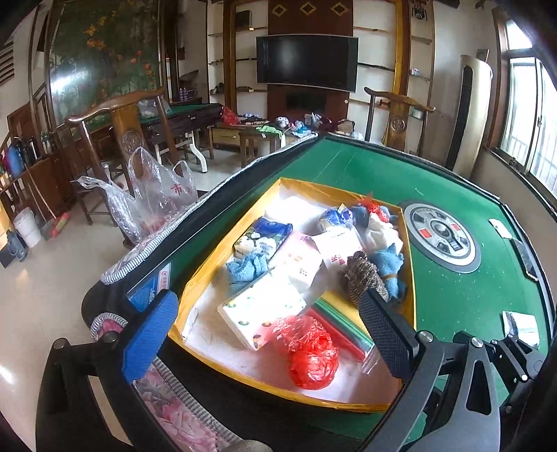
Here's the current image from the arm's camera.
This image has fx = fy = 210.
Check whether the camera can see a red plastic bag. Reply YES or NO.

YES

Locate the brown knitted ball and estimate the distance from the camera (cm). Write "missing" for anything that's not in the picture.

(x=362, y=278), 19.6 centimeters

